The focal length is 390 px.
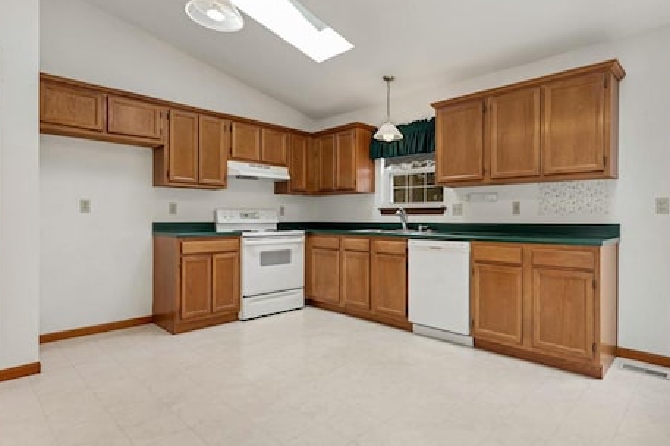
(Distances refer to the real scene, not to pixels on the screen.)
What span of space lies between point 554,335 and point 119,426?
2.77 m

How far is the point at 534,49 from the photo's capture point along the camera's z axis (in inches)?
126

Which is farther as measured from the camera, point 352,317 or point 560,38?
point 352,317

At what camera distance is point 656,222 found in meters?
2.70

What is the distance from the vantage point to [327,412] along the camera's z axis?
2.22m

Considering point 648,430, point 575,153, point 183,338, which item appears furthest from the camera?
point 183,338

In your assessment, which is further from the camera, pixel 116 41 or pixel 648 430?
pixel 116 41

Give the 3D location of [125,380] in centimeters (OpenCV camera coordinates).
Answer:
(-138, 106, 281)

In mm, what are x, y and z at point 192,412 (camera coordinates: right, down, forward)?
(-776, 1064, 2300)

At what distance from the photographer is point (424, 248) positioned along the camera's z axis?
353 centimetres

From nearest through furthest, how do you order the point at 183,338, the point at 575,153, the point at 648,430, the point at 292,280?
the point at 648,430 < the point at 575,153 < the point at 183,338 < the point at 292,280

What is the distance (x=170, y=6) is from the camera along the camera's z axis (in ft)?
12.4

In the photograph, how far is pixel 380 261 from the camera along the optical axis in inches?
156

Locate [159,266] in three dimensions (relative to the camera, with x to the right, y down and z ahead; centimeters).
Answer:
(-175, 44, 422)

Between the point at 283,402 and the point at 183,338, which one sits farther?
the point at 183,338

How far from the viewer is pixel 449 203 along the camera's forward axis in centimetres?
411

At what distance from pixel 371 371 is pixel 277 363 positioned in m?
0.73

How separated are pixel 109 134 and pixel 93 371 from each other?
79.6 inches

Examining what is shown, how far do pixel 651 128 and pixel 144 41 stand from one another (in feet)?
15.5

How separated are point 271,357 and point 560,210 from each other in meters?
2.73

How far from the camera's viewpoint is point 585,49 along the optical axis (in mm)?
3055

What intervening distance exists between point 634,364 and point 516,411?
53.7 inches

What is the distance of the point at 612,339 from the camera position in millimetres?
2793
